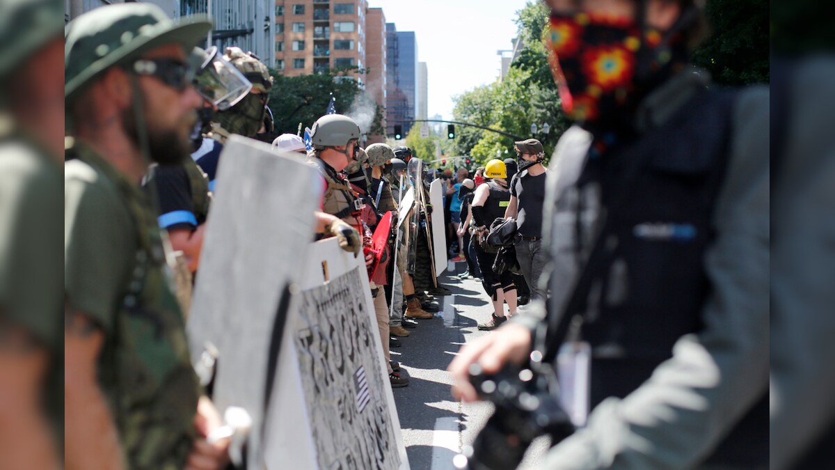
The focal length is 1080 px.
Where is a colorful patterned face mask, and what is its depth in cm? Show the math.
Pixel: (604, 63)
Edges: (548, 59), (682, 63)
Size in the image = √((682 − 548)² + (63 − 59)²) = 134 px
True size ≈ 19.0 cm
Depth = focal length × true size ÷ size in the image = 1080 × 19.0 ÷ 134 = 153.1 cm
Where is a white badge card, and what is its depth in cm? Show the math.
Pixel: (575, 379)
Edges: (573, 341), (577, 427)
Size in the image = √((577 − 573)² + (427 − 341)²) = 86 px
True size ≈ 12.3 cm
Depth = focal length × true size ÷ size in the image = 1080 × 12.3 ÷ 86 = 154.5 cm
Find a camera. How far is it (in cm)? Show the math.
Pixel: (514, 417)
Edges: (475, 469), (547, 371)
Size in the image = √((547 − 475)² + (469 − 371)²) = 122 px
True size ≈ 17.9 cm
Depth = focal length × true size ÷ size in the image = 1080 × 17.9 ÷ 122 = 158.5 cm
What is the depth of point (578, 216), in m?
1.581
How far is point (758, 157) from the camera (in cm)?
134.7
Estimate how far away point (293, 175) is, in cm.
158.9
